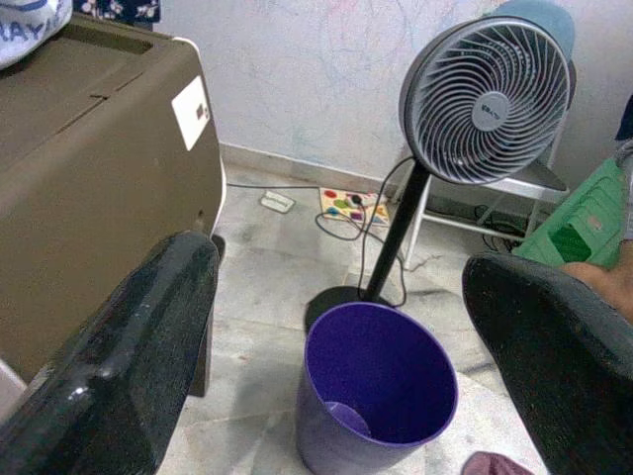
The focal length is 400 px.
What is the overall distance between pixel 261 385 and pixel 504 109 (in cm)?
73.2

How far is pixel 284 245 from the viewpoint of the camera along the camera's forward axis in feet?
4.153

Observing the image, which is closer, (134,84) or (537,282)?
(537,282)

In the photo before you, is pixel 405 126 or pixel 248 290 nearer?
pixel 405 126

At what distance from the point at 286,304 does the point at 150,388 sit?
104.4cm

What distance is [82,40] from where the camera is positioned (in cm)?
39.7

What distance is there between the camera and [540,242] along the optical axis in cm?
120.4

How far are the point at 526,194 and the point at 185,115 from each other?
3.526ft

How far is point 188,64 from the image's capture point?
1.346 feet

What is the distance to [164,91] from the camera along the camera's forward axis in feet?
1.158

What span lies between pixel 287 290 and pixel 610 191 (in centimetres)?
88.9

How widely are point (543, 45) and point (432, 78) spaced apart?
0.170 meters

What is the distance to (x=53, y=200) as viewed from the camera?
22.7 cm

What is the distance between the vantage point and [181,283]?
74 mm

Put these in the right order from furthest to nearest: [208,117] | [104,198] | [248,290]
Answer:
[248,290]
[208,117]
[104,198]

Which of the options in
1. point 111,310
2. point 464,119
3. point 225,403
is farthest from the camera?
point 225,403

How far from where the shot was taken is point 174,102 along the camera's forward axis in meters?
0.371

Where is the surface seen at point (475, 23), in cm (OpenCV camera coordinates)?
(22.4, -30.8, 57.6)

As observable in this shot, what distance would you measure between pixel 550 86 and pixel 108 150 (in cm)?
63.3

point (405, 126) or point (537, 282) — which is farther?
point (405, 126)

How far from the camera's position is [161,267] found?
0.247 feet

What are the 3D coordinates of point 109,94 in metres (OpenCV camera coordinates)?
(-0.155, -0.106, 0.297)

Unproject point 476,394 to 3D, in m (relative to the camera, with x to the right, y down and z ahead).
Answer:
(0.401, 0.401, 1.029)
